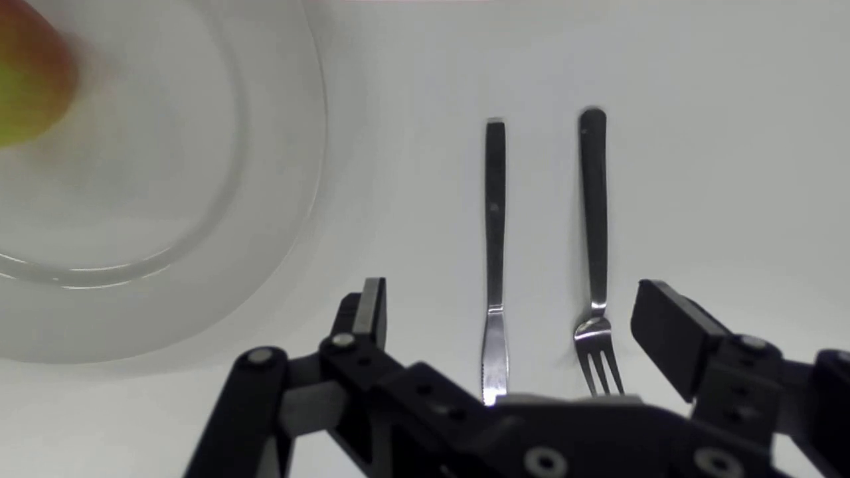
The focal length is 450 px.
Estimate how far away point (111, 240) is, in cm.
23.7
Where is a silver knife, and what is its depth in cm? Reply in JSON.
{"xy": [494, 350], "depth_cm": 28.5}
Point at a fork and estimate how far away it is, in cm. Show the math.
Pixel: (592, 336)
Edges: (582, 113), (599, 381)
Span in pixels = sqrt((599 - 582)^2 + (381 - 113)^2) = 269 px
Physical span: about 17.0 cm
Depth = focal length * physical span / span in pixels = 450 * 17.0 / 269 = 28.4 cm
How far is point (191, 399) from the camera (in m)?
0.27
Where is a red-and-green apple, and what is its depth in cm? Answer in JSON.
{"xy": [36, 58], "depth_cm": 17.9}
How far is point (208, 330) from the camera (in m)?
0.26
